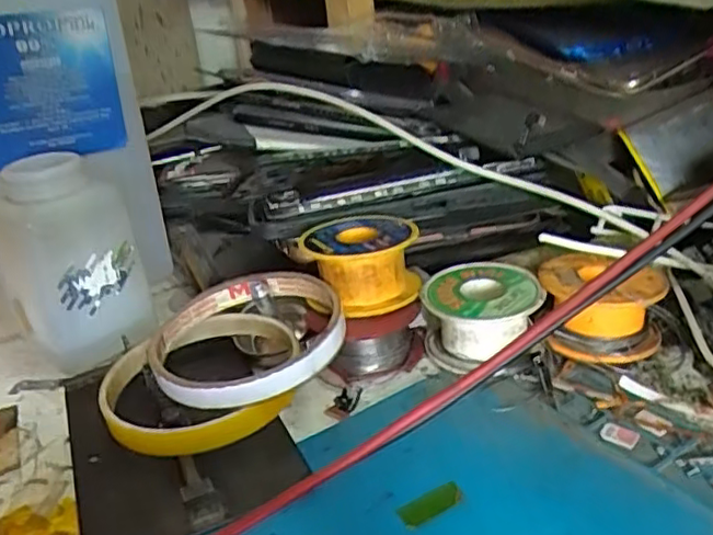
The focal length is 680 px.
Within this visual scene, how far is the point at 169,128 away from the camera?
1.463 ft

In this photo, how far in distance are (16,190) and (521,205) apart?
24.3 centimetres

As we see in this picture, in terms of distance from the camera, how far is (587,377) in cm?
28.1

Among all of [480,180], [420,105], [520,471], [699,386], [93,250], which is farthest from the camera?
[420,105]

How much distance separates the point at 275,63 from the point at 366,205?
0.149 meters

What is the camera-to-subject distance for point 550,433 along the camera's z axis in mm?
253

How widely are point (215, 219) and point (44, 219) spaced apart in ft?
0.453

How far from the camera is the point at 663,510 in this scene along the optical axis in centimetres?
21.7

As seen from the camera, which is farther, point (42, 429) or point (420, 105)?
point (420, 105)

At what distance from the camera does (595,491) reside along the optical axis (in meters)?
0.226

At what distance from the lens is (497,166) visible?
13.65 inches

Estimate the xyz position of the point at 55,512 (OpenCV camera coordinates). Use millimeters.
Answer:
(-108, 88, 244)

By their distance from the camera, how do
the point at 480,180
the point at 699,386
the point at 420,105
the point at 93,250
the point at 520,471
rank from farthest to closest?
the point at 420,105 → the point at 480,180 → the point at 93,250 → the point at 699,386 → the point at 520,471

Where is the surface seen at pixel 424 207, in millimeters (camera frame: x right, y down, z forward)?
(34, -30, 344)

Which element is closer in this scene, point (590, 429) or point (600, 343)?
point (590, 429)

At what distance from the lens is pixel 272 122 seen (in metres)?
0.408

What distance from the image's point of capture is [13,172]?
30.1 centimetres

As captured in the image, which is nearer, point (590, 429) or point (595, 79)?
point (590, 429)

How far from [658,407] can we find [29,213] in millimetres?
272

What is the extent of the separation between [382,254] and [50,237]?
14.7cm

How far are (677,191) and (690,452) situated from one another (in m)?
0.172

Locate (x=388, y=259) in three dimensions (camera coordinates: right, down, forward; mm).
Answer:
(14, -4, 291)

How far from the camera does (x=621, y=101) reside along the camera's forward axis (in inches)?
14.27
